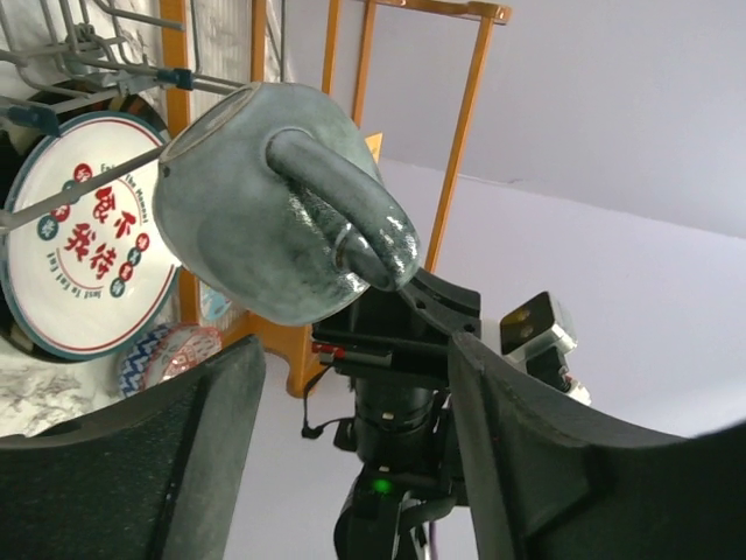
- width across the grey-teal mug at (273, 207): 9 cm
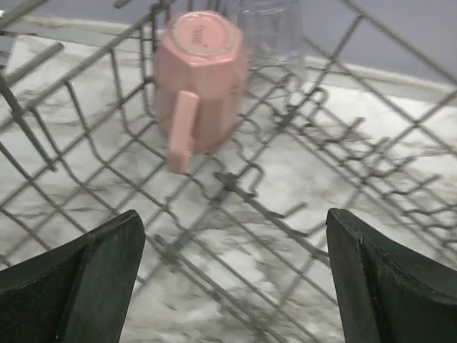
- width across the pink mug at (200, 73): 8 cm
